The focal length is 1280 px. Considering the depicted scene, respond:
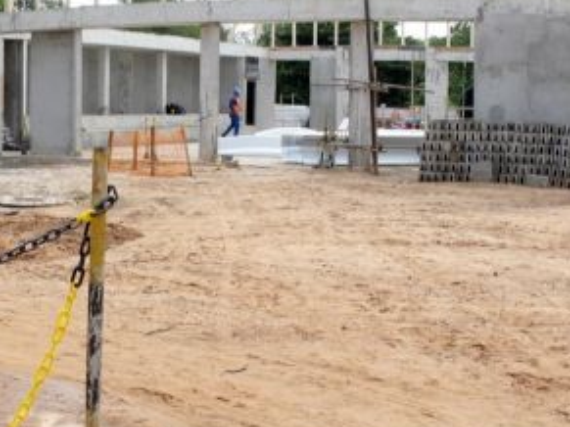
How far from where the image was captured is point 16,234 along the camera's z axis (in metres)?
15.5

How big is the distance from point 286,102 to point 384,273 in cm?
5794

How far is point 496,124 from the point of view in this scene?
25549 mm

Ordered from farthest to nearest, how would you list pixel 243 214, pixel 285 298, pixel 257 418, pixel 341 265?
1. pixel 243 214
2. pixel 341 265
3. pixel 285 298
4. pixel 257 418

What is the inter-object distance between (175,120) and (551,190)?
23255mm

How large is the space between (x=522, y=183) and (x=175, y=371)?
1758 cm

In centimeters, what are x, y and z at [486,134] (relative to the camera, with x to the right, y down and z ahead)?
(398, -158, 2567)

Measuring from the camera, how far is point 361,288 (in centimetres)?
1166

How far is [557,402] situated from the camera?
773 centimetres

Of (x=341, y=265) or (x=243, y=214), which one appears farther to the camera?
(x=243, y=214)

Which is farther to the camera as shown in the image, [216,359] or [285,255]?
[285,255]

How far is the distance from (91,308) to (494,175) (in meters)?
21.6

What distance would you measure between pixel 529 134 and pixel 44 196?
31.8 feet

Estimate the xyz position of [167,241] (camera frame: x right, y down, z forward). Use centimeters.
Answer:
(-136, 33, 1479)

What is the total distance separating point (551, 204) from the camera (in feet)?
67.6

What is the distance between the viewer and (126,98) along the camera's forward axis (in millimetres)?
49757

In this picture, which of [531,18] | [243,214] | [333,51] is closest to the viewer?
[243,214]

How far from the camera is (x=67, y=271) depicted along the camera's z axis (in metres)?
12.5

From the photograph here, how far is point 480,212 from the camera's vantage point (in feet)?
62.5

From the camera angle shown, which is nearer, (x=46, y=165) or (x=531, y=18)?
(x=531, y=18)

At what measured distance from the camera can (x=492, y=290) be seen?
1167 centimetres

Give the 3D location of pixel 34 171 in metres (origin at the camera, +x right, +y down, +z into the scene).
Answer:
(-5.56, -0.93, 28.11)

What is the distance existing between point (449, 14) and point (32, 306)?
1916 cm
